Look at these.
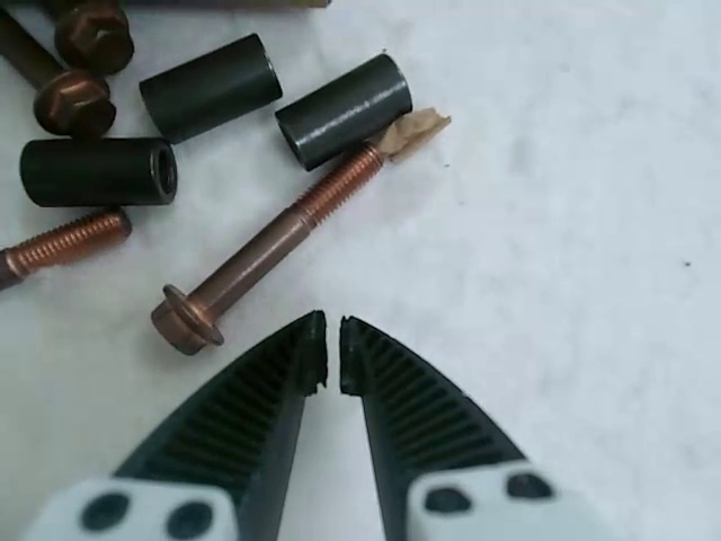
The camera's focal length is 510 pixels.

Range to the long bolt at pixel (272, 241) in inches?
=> It's 5.4 inches away.
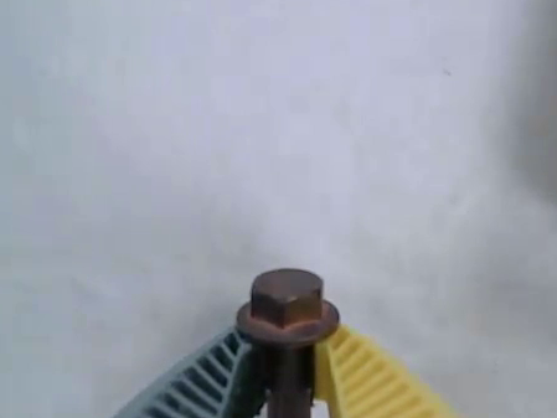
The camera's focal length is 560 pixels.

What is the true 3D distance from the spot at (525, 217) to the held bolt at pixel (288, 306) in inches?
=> approx 2.9 inches
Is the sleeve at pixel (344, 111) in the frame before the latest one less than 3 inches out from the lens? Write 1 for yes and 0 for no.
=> 0
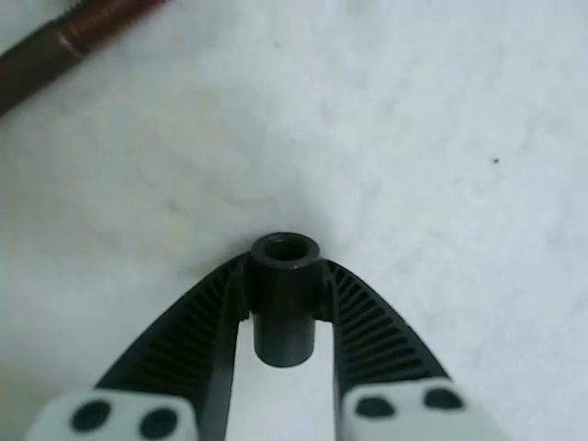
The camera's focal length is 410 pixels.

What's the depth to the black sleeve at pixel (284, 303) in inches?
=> 4.7 inches, roughly.
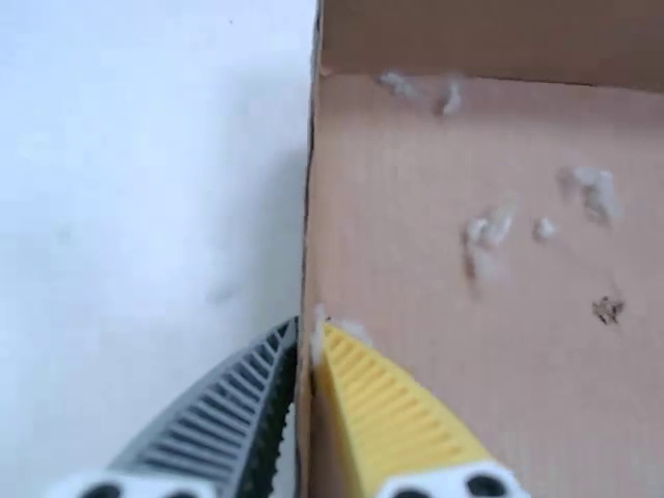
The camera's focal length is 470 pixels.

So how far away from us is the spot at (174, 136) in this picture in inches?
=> Estimated at 8.1 inches.
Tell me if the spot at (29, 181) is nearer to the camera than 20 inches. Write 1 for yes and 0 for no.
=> 1
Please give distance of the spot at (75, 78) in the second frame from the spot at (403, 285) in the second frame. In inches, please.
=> About 4.3 inches, straight-line.
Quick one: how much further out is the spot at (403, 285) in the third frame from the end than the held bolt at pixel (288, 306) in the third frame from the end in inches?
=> Around 1.5 inches, I think.
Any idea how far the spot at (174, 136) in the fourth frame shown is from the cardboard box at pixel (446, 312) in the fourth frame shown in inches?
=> I'd say 5.4 inches.
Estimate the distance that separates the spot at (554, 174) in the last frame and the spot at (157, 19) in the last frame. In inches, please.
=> Estimated: 7.6 inches.
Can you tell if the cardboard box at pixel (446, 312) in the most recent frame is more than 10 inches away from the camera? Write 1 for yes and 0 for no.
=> 0
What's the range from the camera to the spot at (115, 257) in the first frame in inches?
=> Roughly 5.8 inches.
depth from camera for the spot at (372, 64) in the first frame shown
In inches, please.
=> Estimated at 5.5 inches.
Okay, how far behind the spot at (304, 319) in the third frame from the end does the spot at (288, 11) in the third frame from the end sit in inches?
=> Estimated 1.8 inches.
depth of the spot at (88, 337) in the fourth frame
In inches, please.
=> Roughly 7.3 inches.
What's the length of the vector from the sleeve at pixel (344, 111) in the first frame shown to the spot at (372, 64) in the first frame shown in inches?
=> That's roughly 0.6 inches.
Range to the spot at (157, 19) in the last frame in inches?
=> The depth is 8.9 inches.
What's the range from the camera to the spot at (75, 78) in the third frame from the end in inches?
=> Roughly 6.5 inches from the viewpoint.
